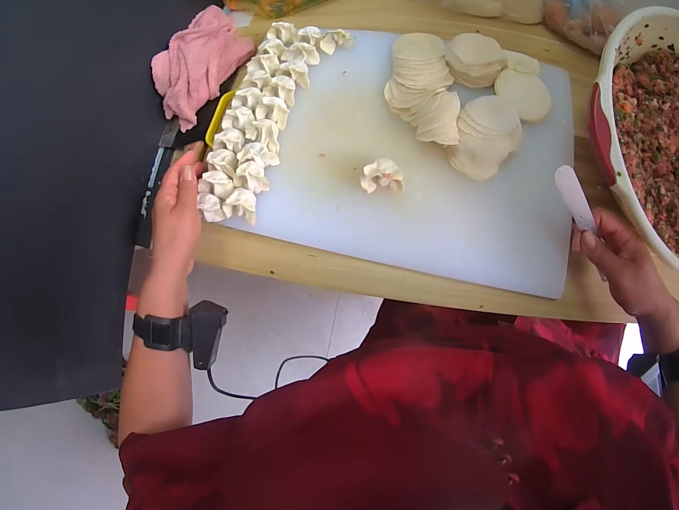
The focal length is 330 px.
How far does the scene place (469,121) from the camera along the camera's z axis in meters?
0.307

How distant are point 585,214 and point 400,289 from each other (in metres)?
0.207

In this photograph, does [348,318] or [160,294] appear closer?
[160,294]

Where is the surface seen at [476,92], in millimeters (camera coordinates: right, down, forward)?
(161, -189, 325)

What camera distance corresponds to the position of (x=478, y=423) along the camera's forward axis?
18.8cm

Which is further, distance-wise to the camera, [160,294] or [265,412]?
[160,294]

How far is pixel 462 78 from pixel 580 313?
30.7cm

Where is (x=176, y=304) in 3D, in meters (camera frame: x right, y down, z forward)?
(-0.170, 0.054, 0.311)

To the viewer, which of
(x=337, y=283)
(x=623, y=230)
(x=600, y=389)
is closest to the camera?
(x=600, y=389)

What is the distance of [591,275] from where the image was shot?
0.295m

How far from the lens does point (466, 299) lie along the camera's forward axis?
1.071ft

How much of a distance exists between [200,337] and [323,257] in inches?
6.35

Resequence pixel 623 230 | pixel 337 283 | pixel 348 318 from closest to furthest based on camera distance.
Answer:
1. pixel 623 230
2. pixel 337 283
3. pixel 348 318

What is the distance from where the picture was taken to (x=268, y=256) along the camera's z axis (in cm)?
38.0

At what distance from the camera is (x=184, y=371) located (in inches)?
12.58

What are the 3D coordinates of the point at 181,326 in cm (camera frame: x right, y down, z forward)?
(-16.7, 7.8, 31.4)

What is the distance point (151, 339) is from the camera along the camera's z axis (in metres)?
0.288

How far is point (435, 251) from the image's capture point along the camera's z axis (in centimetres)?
32.9

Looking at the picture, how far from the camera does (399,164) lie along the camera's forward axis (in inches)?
13.46

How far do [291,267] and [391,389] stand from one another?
0.194m

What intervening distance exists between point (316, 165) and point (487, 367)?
275mm

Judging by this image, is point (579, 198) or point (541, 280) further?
point (541, 280)

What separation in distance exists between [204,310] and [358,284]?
0.168 m
